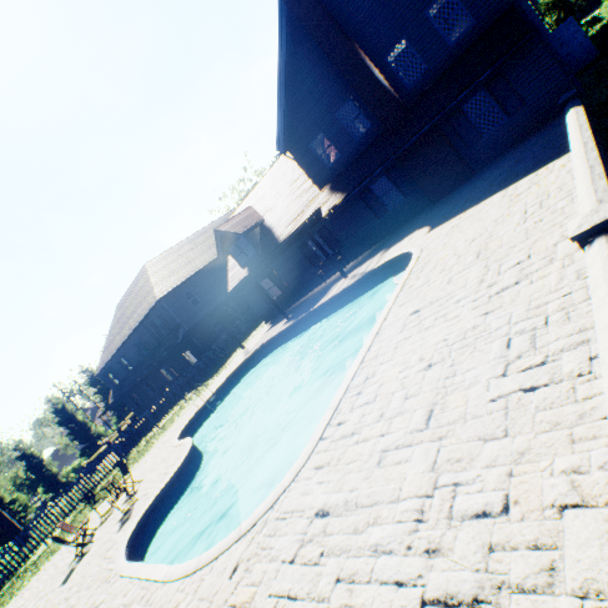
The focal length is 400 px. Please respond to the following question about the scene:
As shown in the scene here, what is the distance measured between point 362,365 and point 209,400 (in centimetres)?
1321

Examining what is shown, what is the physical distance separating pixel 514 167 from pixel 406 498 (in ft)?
40.4

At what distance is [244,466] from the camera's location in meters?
16.2

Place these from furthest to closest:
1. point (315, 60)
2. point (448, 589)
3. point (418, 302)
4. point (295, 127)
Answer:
point (295, 127), point (315, 60), point (418, 302), point (448, 589)

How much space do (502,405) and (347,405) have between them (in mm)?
3295

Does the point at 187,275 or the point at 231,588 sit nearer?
the point at 231,588

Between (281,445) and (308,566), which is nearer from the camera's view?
(308,566)

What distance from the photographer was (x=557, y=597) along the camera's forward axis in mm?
2716

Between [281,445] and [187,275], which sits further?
[187,275]

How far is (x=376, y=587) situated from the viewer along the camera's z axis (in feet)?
12.3

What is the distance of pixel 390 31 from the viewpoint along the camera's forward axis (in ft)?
53.4

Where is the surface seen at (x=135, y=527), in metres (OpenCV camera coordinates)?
(-4.68, 6.18, 10.67)

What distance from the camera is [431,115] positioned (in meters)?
16.1

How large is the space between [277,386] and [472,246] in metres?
14.6

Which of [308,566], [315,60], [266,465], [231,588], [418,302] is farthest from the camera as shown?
[315,60]

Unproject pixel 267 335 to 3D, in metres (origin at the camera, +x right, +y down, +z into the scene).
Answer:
(-2.17, 1.83, 23.07)

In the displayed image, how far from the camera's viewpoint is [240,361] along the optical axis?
22436mm

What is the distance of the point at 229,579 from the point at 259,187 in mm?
25782

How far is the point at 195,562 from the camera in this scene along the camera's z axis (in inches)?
256

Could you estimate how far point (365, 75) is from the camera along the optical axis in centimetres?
1690

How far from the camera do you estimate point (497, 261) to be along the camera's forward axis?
804 cm

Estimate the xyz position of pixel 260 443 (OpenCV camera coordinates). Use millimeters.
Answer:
(-1931, 6032, 17027)

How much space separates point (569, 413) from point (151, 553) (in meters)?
11.1
